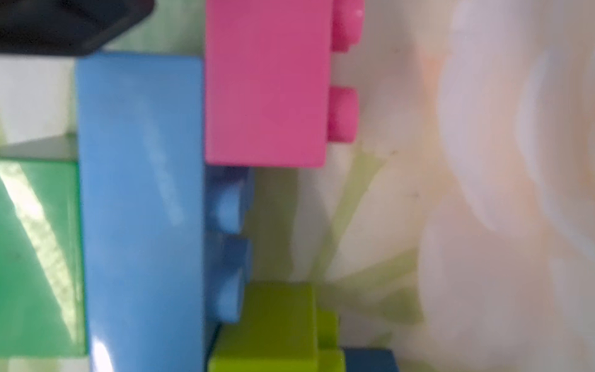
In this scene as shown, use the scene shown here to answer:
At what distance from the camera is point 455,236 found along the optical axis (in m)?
0.107

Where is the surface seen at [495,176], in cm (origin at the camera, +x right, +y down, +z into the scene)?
(5.0, -0.2, 10.4)

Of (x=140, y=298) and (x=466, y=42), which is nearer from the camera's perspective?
(x=140, y=298)

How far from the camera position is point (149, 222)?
0.233 feet

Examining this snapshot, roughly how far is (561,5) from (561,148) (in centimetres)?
3.2

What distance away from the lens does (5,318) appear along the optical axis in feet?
0.262

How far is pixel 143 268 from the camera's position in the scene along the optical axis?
0.072 meters

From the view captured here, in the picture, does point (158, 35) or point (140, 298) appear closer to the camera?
point (140, 298)

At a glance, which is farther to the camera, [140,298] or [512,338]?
[512,338]

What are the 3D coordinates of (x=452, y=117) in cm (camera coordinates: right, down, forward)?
(3.8, -1.6, 10.1)

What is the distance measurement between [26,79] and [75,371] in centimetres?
6.9

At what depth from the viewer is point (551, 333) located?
11.2cm

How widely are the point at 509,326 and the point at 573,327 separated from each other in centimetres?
1.8

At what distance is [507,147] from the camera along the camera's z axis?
102 mm

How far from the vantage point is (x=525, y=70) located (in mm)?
98

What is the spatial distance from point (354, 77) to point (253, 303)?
54 mm

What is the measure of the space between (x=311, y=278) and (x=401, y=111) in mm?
45

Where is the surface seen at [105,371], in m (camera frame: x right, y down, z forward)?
(-0.032, 0.029, 0.076)

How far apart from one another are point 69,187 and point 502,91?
0.310ft

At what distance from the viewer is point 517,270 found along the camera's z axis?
0.356 feet

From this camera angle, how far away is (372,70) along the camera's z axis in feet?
0.326
